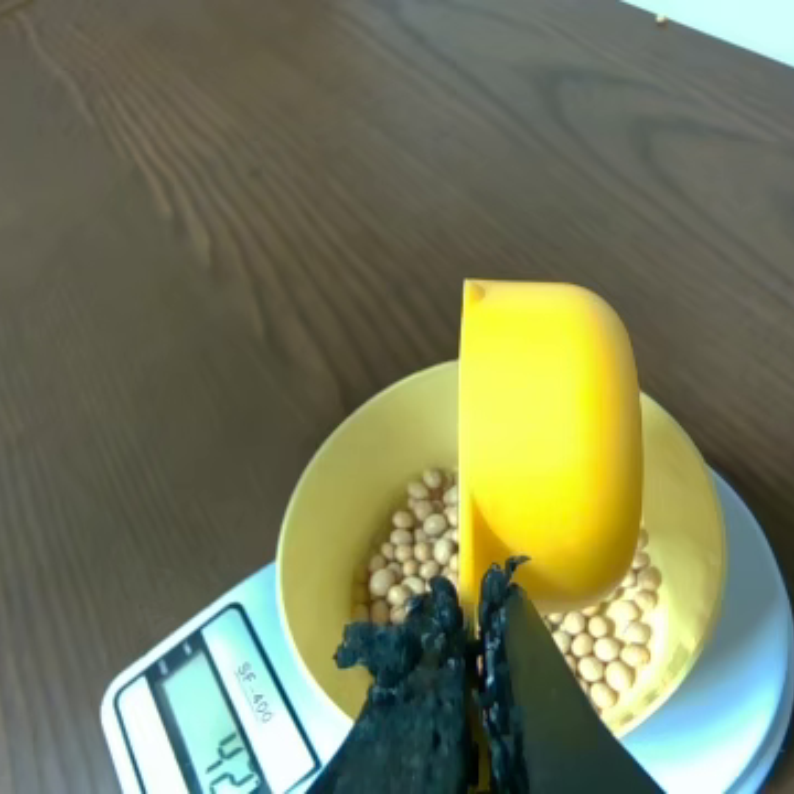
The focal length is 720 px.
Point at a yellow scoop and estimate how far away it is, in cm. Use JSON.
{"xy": [548, 393], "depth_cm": 11.1}
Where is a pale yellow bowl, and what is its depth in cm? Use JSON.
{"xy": [395, 440], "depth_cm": 23.5}
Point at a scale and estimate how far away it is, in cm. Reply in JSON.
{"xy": [223, 726], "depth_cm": 23.6}
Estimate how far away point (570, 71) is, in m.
0.47
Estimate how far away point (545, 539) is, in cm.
11.2
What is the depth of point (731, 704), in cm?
19.6
